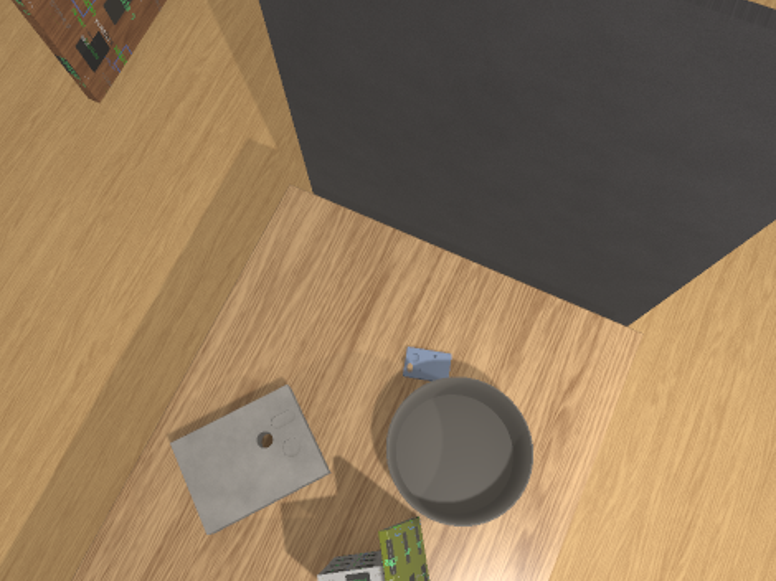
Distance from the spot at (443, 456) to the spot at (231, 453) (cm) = 32.2
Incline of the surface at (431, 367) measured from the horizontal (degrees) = 1
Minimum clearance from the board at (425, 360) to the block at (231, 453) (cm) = 16.8
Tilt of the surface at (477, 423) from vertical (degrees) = 90
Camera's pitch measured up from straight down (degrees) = 17
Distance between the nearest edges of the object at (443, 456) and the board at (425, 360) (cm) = 1.5
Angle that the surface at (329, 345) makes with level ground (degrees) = 0
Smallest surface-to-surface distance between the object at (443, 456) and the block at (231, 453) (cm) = 9.1
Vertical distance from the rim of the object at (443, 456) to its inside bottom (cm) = 8.5
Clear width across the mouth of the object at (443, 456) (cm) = 20.2
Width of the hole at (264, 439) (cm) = 2.5
